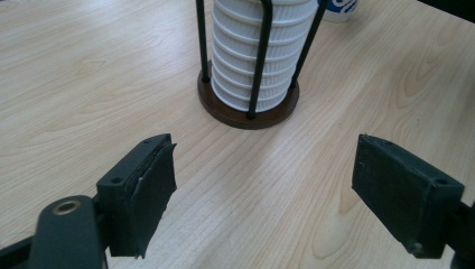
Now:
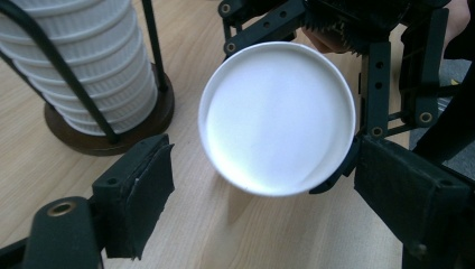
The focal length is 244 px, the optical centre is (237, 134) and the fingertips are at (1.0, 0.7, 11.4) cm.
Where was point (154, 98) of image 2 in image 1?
[287, 90]
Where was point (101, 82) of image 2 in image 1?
[272, 64]
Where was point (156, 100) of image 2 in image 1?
[286, 93]
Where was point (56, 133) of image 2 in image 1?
[202, 101]
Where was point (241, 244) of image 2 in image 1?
[350, 234]
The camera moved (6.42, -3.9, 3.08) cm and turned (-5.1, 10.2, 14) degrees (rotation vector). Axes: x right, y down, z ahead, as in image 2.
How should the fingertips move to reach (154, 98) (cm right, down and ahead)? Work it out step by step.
Same point in image 1: (287, 90)
Lens distortion: small
With the camera's turn undone = (287, 90) rotated by (5.1, -10.2, -14) degrees = (229, 63)
Disparity in x = 229 - 154 = 75 px
Pixels from centre = 229 - 237 = -8 px
Depth = (focal length * move right - pixels from centre * move ahead) / disparity = (244 * 6.42 - (-8) * 3.08) / 75 = (1566.48 - (-24.64)) / 75 = 1591.12 / 75 = 21.2 cm
Right of the camera = (x - centre x) * depth / focal length = (154 - 237) * 21.2 / 244 = -7.2 cm
Down from the camera = (y - centre y) * depth / focal length = (98 - 134) * 21.2 / 244 = -3.1 cm
From the fingertips = (right, down, depth) - fingertips = (-7.2, -3.1, 21.2) - (1.0, 0.7, 11.4) = (-8.2, -3.8, 9.8) cm
Would closing now pinch that exact spot? no
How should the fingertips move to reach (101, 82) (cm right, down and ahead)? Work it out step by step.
Same point in image 1: (272, 64)
Lens distortion: small
With the camera's turn undone = (272, 64) rotated by (5.1, -10.2, -14) degrees = (208, 39)
Disparity in x = 208 - 101 = 107 px
Pixels from centre = 208 - 237 = -29 px
Depth = (focal length * move right - pixels from centre * move ahead) / disparity = (244 * 6.42 - (-29) * 3.08) / 107 = (1566.48 - (-89.32)) / 107 = 1655.8 / 107 = 15.5 cm
Right of the camera ≈ -8.8 cm
Down from the camera ≈ -3.4 cm
From the fingertips = (right, down, depth) - fingertips = (-8.8, -3.4, 15.5) - (1.0, 0.7, 11.4) = (-9.8, -4.1, 4.1) cm
Would closing now pinch that exact spot? no
